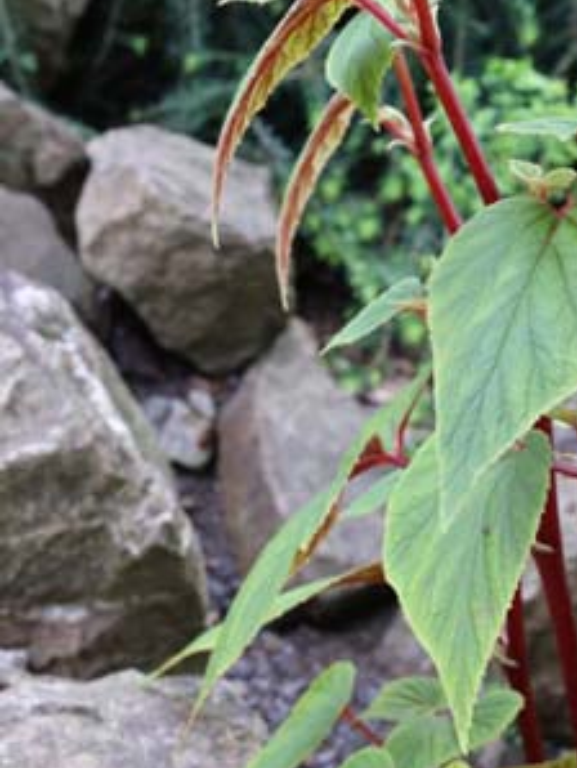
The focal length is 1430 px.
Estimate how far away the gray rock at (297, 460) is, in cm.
211.3
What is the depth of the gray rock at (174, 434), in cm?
223.4
